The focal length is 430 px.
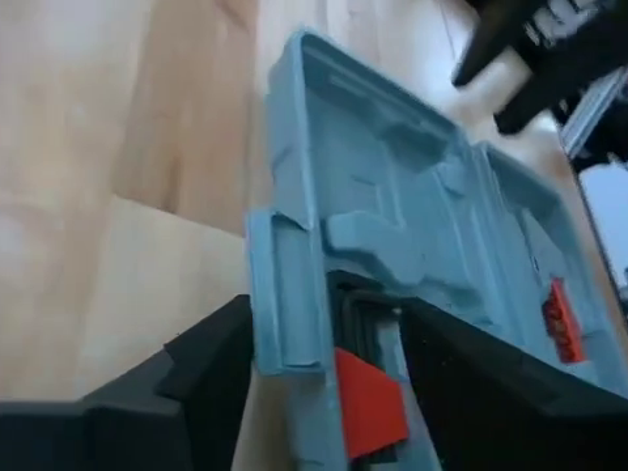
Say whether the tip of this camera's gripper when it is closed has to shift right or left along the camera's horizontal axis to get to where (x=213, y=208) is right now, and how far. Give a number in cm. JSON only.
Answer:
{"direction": "left", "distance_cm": 3.3}

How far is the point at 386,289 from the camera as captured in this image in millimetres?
159

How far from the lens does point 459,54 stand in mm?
340

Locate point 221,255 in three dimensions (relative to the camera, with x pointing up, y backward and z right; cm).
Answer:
(-0.6, -12.2, -2.7)

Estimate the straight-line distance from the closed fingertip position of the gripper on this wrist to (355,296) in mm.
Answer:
31

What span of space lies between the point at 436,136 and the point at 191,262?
0.157m

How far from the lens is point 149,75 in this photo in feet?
0.412

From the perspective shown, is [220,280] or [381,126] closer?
[220,280]

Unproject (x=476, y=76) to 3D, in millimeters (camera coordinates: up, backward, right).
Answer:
(63, -171, 64)

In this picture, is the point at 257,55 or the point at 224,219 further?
the point at 257,55

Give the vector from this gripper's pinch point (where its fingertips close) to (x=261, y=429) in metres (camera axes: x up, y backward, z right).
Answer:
(-0.031, -0.001, -0.017)

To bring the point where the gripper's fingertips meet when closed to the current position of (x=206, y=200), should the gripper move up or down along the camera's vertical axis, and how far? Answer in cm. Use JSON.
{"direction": "up", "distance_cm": 3.0}

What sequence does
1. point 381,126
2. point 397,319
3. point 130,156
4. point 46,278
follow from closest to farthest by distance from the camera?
point 46,278 → point 130,156 → point 397,319 → point 381,126

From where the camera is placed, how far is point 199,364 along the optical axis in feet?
0.218

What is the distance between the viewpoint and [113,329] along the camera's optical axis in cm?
9.5

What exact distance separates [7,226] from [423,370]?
0.311ft

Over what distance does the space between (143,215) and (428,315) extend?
75 millimetres

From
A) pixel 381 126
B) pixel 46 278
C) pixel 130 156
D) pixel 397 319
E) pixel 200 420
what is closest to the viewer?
pixel 200 420

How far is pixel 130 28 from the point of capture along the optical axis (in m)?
0.126

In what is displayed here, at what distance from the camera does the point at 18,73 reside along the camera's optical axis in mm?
99

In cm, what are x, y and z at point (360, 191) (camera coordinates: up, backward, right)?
(1.8, -18.0, 1.9)

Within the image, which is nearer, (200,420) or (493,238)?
(200,420)

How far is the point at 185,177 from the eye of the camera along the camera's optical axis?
122mm

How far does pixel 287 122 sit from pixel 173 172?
4.2 cm

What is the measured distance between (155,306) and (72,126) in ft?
0.166

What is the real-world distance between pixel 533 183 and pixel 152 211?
26.3 cm

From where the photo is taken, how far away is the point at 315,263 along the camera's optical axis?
0.377 feet
